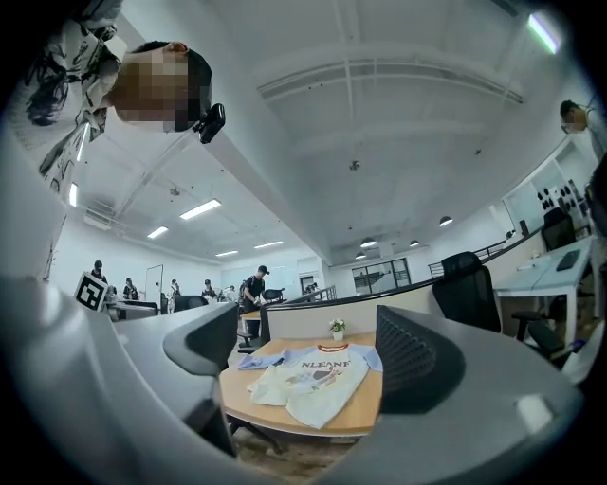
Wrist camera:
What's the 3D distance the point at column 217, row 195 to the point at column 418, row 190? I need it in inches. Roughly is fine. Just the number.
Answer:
235
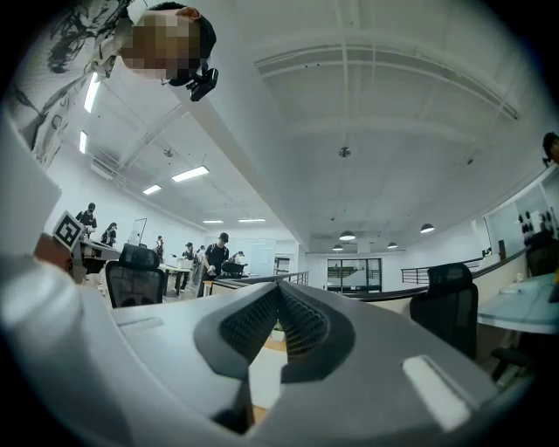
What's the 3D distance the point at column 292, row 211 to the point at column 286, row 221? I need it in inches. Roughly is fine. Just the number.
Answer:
9
